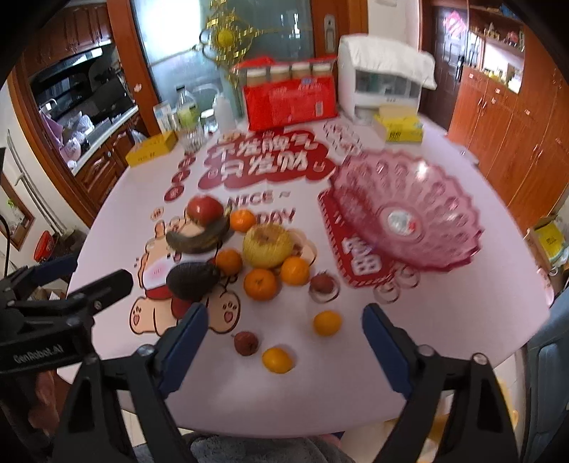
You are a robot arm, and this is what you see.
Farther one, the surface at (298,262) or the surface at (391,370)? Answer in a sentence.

Between the surface at (298,262) and the surface at (391,370), the more distant from the lens is the surface at (298,262).

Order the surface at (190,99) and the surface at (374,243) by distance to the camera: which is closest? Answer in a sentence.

Weighing the surface at (190,99) against the surface at (374,243) for camera distance, the nearer is the surface at (374,243).

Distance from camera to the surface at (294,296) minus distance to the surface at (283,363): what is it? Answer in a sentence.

How much farther the surface at (294,296) is than the surface at (283,363) from the camera: 2.9 inches.

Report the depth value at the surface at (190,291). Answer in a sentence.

Seen from the camera, the surface at (190,291) lies at a depth of 10.8 inches.

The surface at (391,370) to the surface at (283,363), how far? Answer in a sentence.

From the surface at (391,370) to the surface at (283,363) it is 7.0 inches.

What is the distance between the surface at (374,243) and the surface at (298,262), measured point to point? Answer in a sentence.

A straight line from the surface at (374,243) to the surface at (298,262) would be 4.0 inches long.

